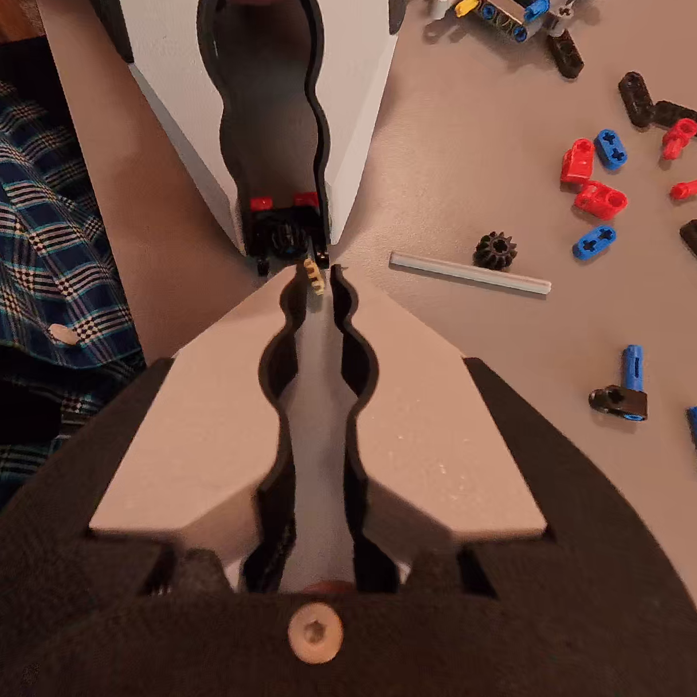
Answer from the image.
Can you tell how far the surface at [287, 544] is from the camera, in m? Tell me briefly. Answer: Roughly 0.143m from the viewpoint.
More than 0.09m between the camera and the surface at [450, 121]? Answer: yes
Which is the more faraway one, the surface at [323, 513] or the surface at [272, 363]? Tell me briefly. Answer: The surface at [323, 513], I'd say.
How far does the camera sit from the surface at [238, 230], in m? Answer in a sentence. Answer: The camera is 0.147m from the surface at [238, 230].
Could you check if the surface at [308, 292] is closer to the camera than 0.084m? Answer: no
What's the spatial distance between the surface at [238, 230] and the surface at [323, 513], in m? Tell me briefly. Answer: About 0.094m, straight-line.
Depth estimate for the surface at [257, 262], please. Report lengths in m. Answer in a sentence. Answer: It's 0.159m away.
